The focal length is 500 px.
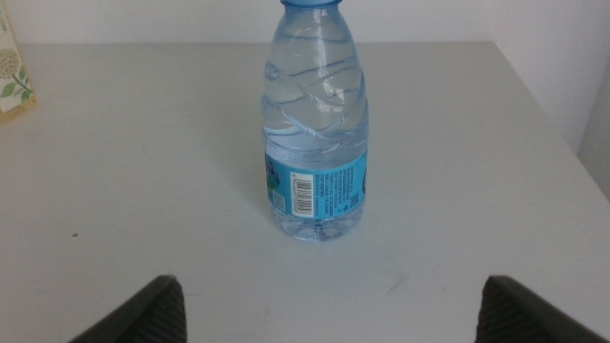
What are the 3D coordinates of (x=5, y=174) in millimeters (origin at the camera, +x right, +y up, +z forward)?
(-237, -3, 398)

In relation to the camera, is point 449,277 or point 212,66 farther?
point 212,66

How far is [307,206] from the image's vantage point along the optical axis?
302 millimetres

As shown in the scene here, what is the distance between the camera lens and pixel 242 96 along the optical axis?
0.510 m

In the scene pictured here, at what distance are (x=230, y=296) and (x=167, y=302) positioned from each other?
0.196 metres

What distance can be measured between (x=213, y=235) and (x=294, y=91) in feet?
0.403

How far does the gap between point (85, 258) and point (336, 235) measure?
16.1 centimetres

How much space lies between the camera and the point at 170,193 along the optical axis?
0.376m

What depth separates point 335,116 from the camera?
27.6 centimetres

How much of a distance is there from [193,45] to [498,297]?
1.902 feet

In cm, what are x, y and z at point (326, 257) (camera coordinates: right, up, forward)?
(1.4, -5.5, 32.0)

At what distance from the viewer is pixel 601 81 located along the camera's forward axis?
64.6cm

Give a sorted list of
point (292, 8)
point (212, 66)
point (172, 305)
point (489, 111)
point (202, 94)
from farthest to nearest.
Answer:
point (212, 66), point (202, 94), point (489, 111), point (292, 8), point (172, 305)

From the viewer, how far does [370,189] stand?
380 mm

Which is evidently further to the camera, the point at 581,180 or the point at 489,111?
the point at 489,111

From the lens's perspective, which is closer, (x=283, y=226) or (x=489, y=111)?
(x=283, y=226)

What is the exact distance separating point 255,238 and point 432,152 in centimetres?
17.4

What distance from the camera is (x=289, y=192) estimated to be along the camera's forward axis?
0.983ft

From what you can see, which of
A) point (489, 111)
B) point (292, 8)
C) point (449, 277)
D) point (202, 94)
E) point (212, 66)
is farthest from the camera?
point (212, 66)

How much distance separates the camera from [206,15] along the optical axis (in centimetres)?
60.4

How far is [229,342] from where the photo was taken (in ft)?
0.874

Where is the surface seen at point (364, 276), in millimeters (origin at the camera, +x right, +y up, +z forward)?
(36, -64, 306)

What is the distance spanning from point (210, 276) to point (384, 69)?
1.130 ft
